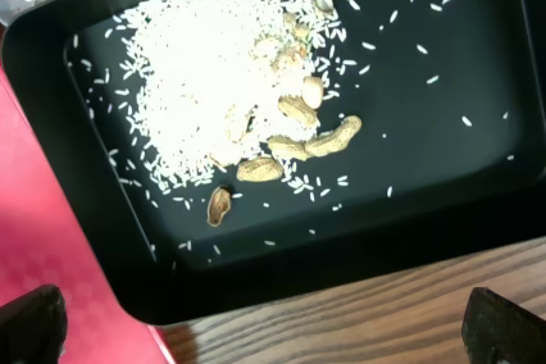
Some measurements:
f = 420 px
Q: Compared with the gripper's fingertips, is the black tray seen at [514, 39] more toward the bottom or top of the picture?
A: Top
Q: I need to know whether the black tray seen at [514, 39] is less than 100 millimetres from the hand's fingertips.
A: No
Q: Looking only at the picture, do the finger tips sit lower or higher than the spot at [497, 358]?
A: Higher
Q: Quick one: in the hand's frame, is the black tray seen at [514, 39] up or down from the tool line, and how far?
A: 37 millimetres up
